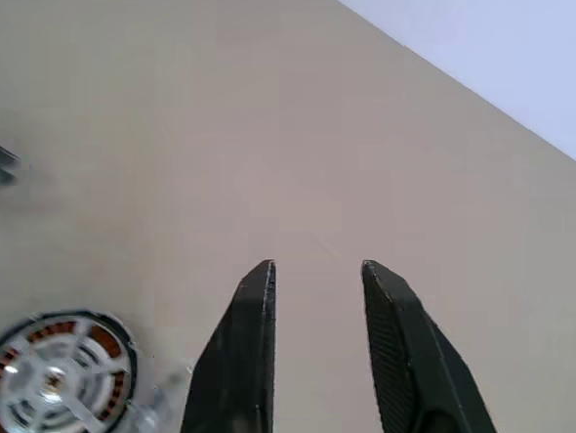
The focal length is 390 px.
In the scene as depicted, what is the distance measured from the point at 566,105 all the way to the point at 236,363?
0.594m

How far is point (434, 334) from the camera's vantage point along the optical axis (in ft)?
0.240

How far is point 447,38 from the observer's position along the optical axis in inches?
21.24

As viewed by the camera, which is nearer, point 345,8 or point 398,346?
point 398,346

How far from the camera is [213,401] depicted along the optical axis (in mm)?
62

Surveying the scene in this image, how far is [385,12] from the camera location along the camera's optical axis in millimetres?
561

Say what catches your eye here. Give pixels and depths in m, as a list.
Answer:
- spoked rotor [53, 374]: 0.199 m

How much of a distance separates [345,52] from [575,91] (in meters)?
0.293

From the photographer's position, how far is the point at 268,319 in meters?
0.078

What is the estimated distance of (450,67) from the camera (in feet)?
1.838

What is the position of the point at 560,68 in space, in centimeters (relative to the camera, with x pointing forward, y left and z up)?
(48.7, -33.9, 18.3)

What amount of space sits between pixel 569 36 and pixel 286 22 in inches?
13.67

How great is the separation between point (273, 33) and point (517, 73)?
0.327 meters

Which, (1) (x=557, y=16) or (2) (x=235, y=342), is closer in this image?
(2) (x=235, y=342)

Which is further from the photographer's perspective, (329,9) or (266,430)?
(329,9)

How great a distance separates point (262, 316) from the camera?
76 millimetres

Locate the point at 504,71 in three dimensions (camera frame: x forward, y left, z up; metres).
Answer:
(0.524, -0.290, 0.194)

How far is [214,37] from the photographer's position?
0.468 m
